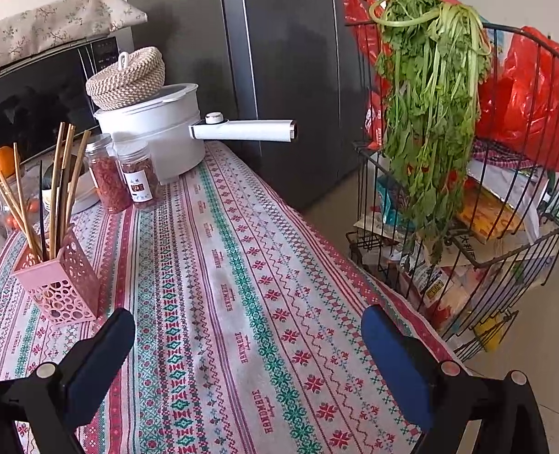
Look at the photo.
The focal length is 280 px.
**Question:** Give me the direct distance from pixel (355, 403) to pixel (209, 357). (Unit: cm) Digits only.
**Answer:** 14.1

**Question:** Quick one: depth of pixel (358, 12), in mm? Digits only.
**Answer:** 292

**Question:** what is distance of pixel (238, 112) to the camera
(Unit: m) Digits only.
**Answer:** 0.664

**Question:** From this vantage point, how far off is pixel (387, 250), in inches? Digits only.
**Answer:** 16.0

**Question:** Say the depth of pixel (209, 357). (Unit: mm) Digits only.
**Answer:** 242

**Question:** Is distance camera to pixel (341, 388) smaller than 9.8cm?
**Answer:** no

